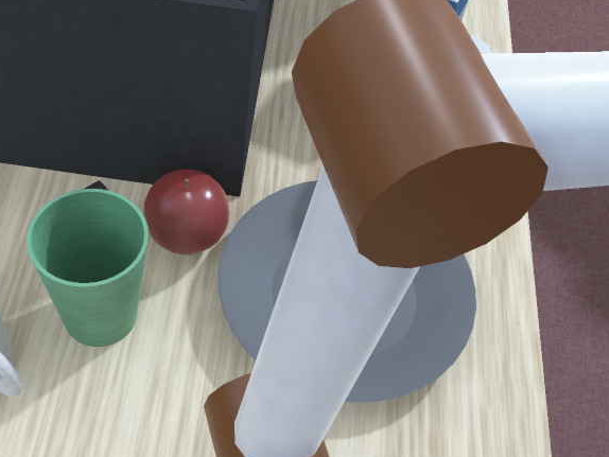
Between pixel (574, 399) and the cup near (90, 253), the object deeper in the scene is pixel (574, 399).
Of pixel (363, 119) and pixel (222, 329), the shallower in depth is pixel (363, 119).
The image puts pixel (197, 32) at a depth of 629 millimeters.
